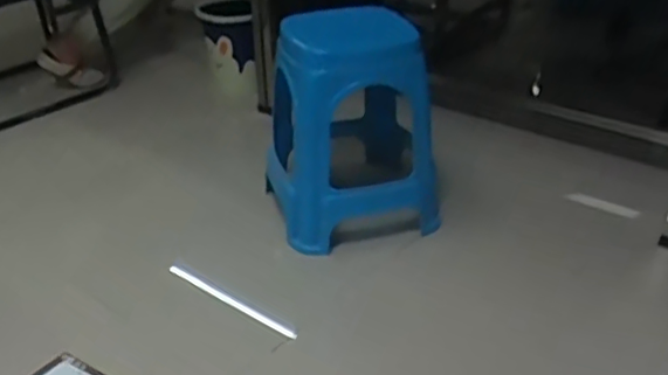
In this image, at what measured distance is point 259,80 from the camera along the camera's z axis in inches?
80.92

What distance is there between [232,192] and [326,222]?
0.45m

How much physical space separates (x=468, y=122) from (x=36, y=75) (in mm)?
1290

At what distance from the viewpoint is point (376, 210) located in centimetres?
147.5

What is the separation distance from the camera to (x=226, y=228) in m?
1.94

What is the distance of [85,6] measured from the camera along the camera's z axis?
6.874 ft

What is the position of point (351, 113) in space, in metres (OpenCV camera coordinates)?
(0.040, -0.168, 1.607)

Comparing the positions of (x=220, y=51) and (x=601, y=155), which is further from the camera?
(x=220, y=51)

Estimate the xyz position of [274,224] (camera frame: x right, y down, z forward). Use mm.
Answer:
(-155, 97, 1819)

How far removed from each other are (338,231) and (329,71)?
35.7cm

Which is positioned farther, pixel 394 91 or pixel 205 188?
pixel 205 188

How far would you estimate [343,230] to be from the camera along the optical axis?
4.967 ft

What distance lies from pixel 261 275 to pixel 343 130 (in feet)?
1.86

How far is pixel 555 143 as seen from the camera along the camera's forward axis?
1854mm

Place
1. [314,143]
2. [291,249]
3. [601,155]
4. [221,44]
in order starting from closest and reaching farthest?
[314,143]
[291,249]
[601,155]
[221,44]

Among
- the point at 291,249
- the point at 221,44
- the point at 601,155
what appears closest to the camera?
the point at 291,249

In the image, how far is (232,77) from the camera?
2.11m

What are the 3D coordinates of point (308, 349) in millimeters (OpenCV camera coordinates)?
(-80, 506, 2182)

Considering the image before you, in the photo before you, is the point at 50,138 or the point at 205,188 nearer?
the point at 205,188

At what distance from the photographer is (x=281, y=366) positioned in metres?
2.24

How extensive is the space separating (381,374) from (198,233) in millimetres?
707

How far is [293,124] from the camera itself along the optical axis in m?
1.51

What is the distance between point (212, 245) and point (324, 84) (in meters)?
0.85
